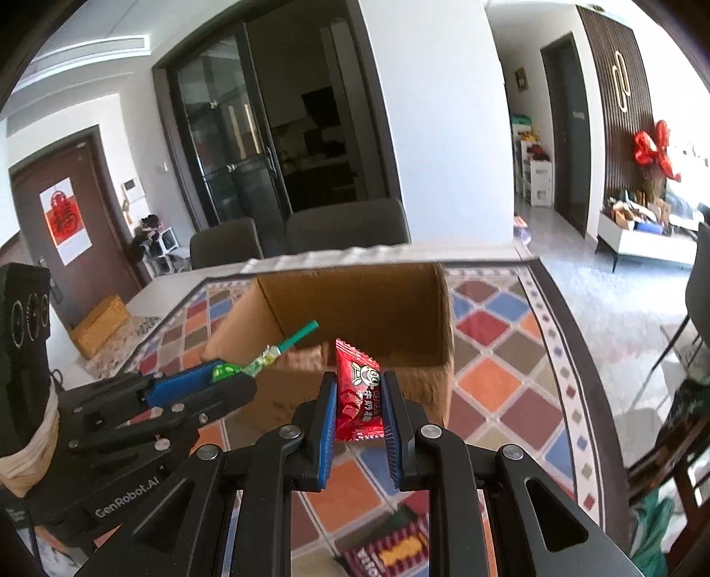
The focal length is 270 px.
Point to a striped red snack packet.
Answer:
(391, 551)

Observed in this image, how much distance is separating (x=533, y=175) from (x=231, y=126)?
320.8 centimetres

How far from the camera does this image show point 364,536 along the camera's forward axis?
195mm

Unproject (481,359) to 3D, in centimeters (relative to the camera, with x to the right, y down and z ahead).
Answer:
(16.9, 7.4, 34.7)

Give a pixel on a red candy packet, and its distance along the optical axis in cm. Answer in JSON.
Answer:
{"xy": [358, 391], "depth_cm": 10.7}

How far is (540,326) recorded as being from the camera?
1.198 feet

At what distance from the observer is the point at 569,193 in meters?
2.278

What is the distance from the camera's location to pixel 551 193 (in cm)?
256.8

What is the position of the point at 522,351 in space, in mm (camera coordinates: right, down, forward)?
(234, 65, 338)

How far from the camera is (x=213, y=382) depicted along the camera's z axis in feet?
0.407

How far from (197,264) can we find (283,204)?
812 mm

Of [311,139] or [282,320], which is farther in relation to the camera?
[311,139]

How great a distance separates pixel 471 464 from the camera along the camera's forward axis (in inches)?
2.48

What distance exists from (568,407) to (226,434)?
452mm

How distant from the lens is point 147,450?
0.067 m

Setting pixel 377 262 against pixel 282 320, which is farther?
pixel 377 262

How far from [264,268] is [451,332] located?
0.679m

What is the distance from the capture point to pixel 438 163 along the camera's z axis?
117.6 centimetres

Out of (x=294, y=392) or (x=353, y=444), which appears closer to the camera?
(x=294, y=392)
